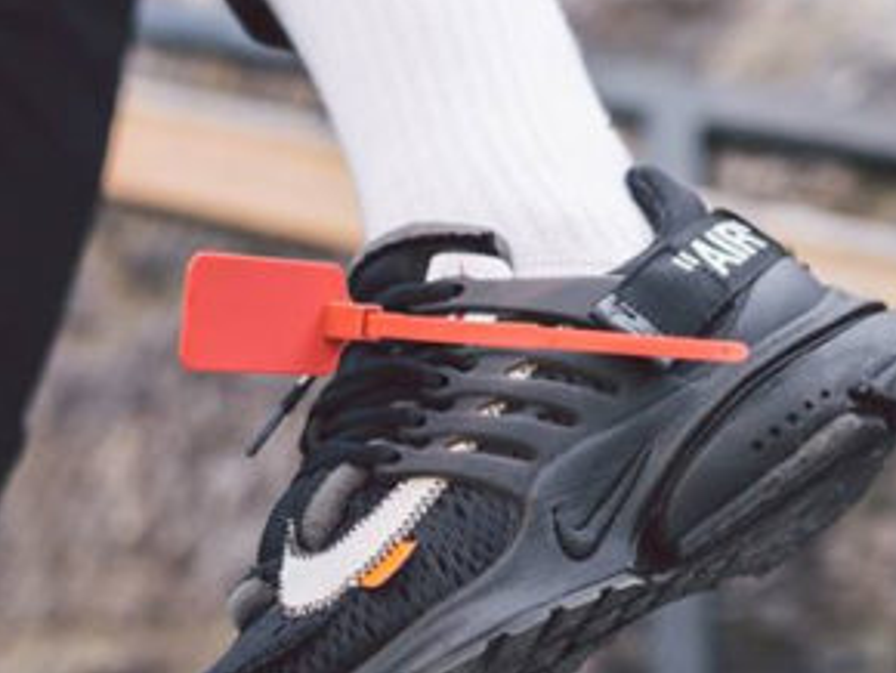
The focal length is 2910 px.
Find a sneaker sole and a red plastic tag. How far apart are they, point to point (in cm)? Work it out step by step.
Sneaker sole: at (554, 640), depth ≈ 89.0 cm
Red plastic tag: at (329, 319), depth ≈ 90.2 cm
Offset in the image plane ≈ 12.0 cm
Depth offset = 90.2 - 89.0 = 1.2 cm
Distance = sqrt(offset in the image plane^2 + depth offset^2) = sqrt(12.0^2 + 1.2^2) = 12.1 cm
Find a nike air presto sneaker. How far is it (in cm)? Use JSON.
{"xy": [505, 529], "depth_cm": 88.0}
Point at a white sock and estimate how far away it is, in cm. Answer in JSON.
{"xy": [449, 57], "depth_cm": 91.5}
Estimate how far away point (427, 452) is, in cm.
89.8
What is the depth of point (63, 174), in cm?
109.5
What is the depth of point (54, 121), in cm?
109.0
